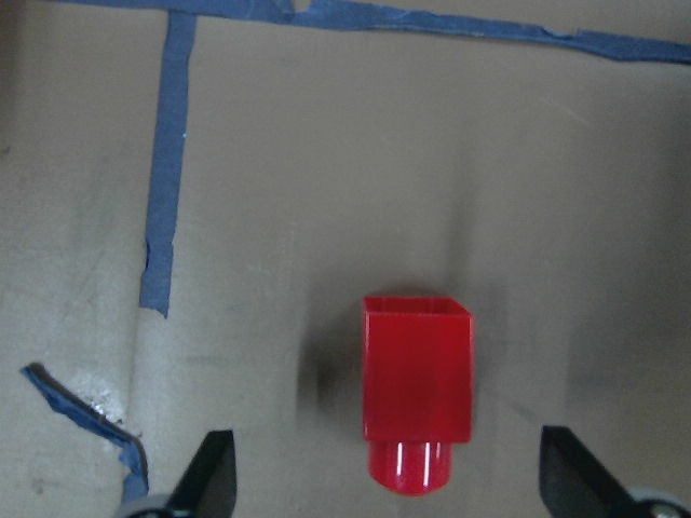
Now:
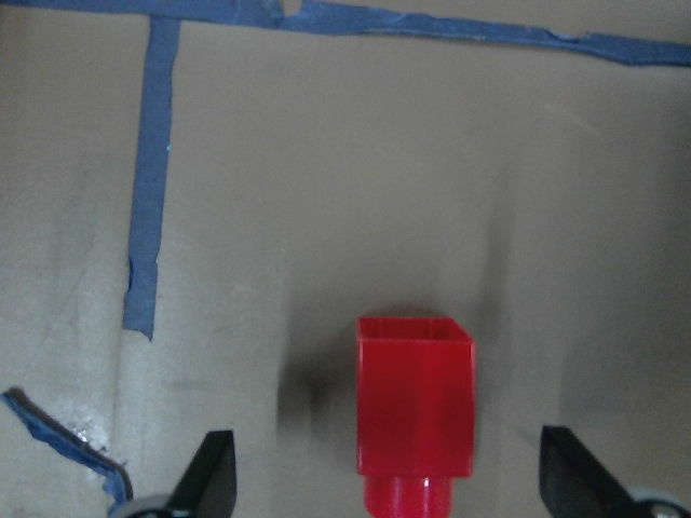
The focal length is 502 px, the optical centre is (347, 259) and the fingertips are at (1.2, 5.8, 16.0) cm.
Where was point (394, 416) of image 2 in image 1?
[398, 385]
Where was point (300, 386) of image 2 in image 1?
[308, 361]
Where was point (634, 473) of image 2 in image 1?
[624, 450]
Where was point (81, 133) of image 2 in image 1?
[101, 121]
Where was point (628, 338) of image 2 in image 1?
[619, 319]
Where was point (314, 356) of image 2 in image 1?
[322, 333]
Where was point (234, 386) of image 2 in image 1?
[245, 362]
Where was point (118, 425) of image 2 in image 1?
[134, 399]
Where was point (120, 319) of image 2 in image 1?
[137, 298]
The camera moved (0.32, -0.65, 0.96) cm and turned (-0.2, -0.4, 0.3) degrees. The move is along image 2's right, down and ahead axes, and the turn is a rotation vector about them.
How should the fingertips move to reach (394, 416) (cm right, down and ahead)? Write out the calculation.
In image 1: (398, 385)
Lens distortion: small
Corrected for the turn = (398, 385) rotated by (0.2, 0.4, -0.3) degrees = (402, 383)
Disparity in y = 383 − 416 = -33 px
Pixels from centre = 383 − 259 = 124 px
Depth = (focal length × move down − pixels from centre × move ahead) ÷ disparity = (502 × (-0.65) − 124 × 0.96) ÷ (-33) = (-326.3 − 119.04) ÷ (-33) = -445.34 ÷ (-33) = 13.5 cm
Right of the camera = (x − centre x) × depth ÷ focal length = (394 − 347) × 13.5 ÷ 502 = 1.3 cm
Down from the camera = (y − centre y) × depth ÷ focal length = (416 − 259) × 13.5 ÷ 502 = 4.2 cm
Offset = (right, down, depth) − fingertips = (1.3, 4.2, 13.5) − (1.2, 5.8, 16.0) = (0.1, -1.6, -2.5) cm
Between the fingers? maybe
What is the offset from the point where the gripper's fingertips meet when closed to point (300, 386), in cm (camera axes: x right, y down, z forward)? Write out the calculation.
In image 1: (308, 361)
Lens distortion: small
Corrected for the turn = (308, 361) rotated by (0.2, 0.4, -0.3) degrees = (312, 359)
Disparity in y = 359 − 386 = -27 px
Pixels from centre = 359 − 259 = 100 px
Depth = (focal length × move down − pixels from centre × move ahead) ÷ disparity = (502 × (-0.65) − 100 × 0.96) ÷ (-27) = (-326.3 − 96) ÷ (-27) = -422.3 ÷ (-27) = 15.6 cm
Right of the camera = (x − centre x) × depth ÷ focal length = (300 − 347) × 15.6 ÷ 502 = -1.5 cm
Down from the camera = (y − centre y) × depth ÷ focal length = (386 − 259) × 15.6 ÷ 502 = 3.9 cm
Offset = (right, down, depth) − fingertips = (-1.5, 3.9, 15.6) − (1.2, 5.8, 16.0) = (-2.7, -1.9, -0.4) cm
Between the fingers? no
